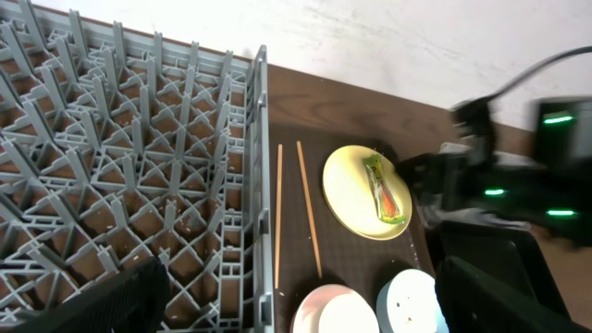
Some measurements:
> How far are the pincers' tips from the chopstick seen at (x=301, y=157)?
Looks like 44.4 cm.
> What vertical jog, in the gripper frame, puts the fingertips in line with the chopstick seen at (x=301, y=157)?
Move 14.9 cm down.
